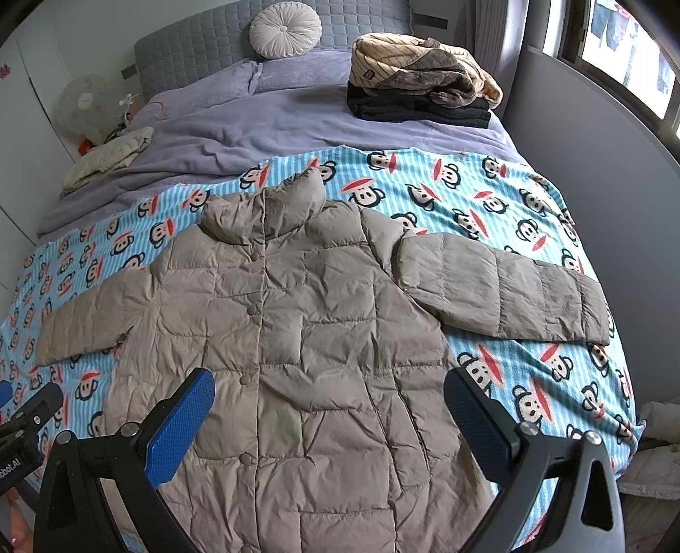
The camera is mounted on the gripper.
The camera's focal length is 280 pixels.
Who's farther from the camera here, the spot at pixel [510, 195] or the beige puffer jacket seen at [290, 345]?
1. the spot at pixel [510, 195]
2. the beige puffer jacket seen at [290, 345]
1. the spot at pixel [510, 195]

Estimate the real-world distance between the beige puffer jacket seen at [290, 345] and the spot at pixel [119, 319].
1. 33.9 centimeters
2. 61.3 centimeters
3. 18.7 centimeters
1. 33.9 centimeters

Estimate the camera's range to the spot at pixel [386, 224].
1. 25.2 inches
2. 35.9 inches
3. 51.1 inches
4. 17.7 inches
4. 17.7 inches

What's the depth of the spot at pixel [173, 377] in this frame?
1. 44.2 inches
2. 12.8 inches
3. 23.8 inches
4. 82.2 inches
2. 12.8 inches

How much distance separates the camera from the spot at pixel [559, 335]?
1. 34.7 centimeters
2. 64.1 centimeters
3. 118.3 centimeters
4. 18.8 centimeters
1. 34.7 centimeters

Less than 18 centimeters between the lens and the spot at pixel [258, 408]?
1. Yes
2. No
2. No

